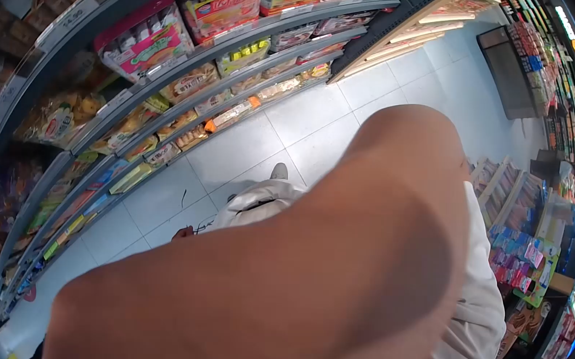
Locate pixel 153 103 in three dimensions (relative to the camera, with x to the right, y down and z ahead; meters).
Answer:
(-0.406, -0.239, 0.567)

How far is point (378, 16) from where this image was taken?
28.87 inches

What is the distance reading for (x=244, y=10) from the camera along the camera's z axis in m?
0.38

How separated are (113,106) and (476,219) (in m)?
0.68

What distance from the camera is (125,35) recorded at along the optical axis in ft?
0.86

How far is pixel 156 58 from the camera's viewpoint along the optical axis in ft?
1.19

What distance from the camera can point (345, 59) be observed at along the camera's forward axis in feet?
3.83

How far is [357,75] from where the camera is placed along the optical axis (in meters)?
1.59

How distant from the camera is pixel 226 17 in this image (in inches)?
15.39

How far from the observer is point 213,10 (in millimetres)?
331

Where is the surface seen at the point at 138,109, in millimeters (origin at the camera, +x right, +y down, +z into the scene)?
(-431, -210, 525)

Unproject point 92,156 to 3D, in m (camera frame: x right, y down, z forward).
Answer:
(-0.731, -0.099, 0.602)

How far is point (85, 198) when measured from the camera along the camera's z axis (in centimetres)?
80.9
